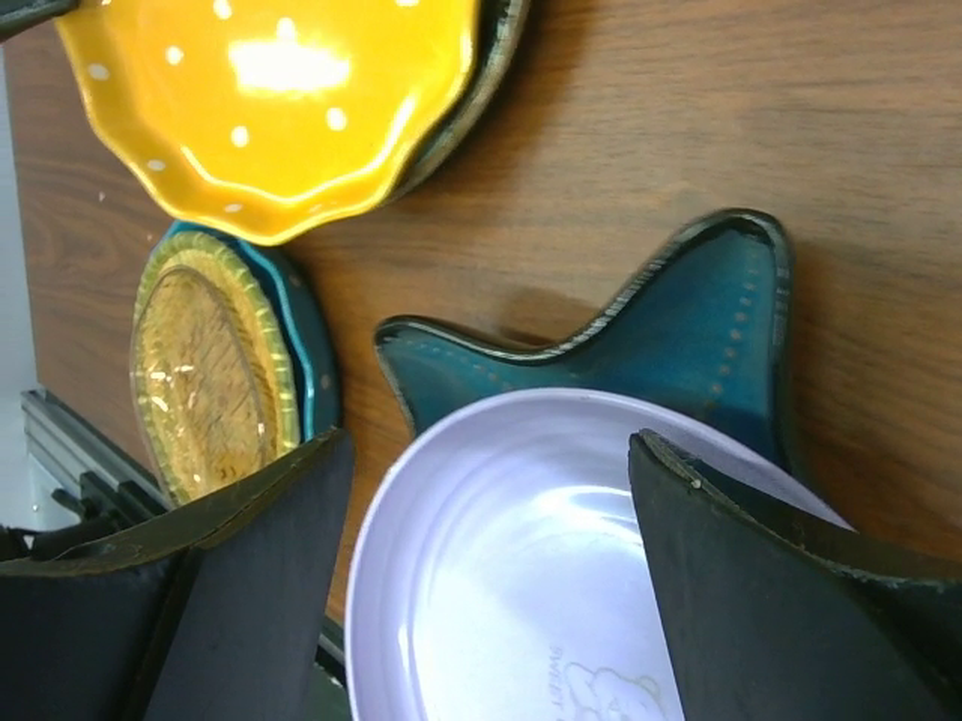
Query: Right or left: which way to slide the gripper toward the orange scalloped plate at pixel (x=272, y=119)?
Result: left
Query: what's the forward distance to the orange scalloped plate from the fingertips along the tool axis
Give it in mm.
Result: 146 mm
